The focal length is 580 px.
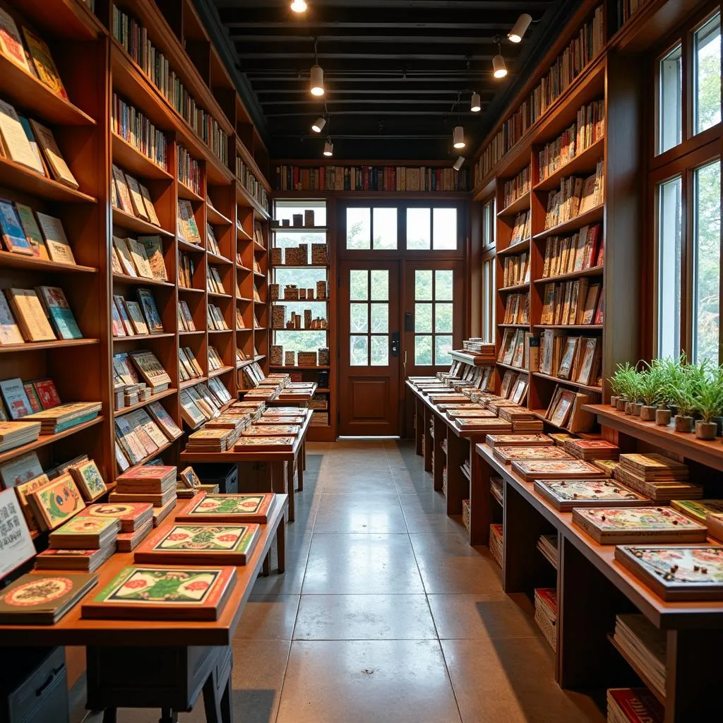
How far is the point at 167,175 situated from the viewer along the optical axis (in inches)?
142

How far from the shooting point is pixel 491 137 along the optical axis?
20.6ft

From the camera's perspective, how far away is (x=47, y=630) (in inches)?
59.6

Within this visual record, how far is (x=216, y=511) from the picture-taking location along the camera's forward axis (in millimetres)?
2293

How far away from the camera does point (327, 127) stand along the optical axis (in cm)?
741

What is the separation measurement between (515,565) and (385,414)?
15.3 ft

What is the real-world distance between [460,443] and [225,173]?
119 inches

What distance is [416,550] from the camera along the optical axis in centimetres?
401

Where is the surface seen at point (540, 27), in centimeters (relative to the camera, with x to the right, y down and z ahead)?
(145, -271, 471)

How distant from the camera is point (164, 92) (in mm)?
3428

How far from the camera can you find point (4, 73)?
209 cm

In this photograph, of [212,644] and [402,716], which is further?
[402,716]

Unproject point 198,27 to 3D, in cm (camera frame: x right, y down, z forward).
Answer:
(-112, -231, 401)

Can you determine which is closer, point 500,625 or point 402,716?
point 402,716

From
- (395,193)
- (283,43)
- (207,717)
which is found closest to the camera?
(207,717)

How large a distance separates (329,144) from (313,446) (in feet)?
12.2

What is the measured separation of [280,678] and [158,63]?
10.9ft

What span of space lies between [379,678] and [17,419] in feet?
6.04

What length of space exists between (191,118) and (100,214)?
173 centimetres

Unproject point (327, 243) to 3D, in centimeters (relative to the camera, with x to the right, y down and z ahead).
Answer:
(-44, -154, 760)

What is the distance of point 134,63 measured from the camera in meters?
2.93

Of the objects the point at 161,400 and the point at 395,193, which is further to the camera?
the point at 395,193

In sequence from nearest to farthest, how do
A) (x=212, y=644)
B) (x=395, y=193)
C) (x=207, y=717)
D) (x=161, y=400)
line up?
(x=212, y=644) < (x=207, y=717) < (x=161, y=400) < (x=395, y=193)
